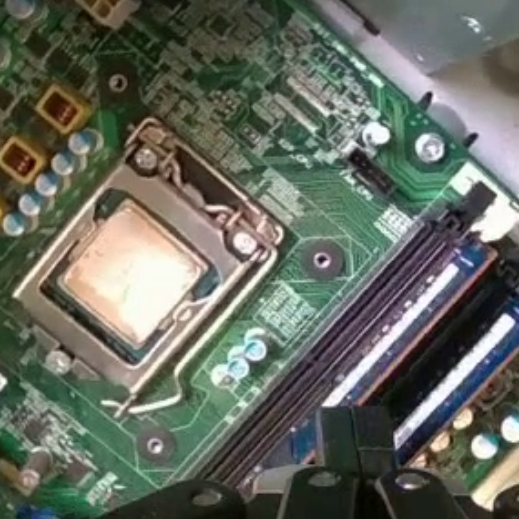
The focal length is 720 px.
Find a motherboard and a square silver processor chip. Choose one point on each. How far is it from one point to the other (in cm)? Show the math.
Motherboard: at (81, 213), depth ~ 20.0 cm
Square silver processor chip: at (133, 272), depth ~ 20.1 cm
Difference in the image plane ~ 2.2 cm
Depth difference = 20.1 - 20.0 = 0.1 cm
Total distance = sqrt(difference in the image plane**2 + depth difference**2) = sqrt(2.2**2 + 0.1**2) = 2.2 cm
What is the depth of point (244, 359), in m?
0.207
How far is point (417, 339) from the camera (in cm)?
18.5
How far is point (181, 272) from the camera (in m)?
0.201
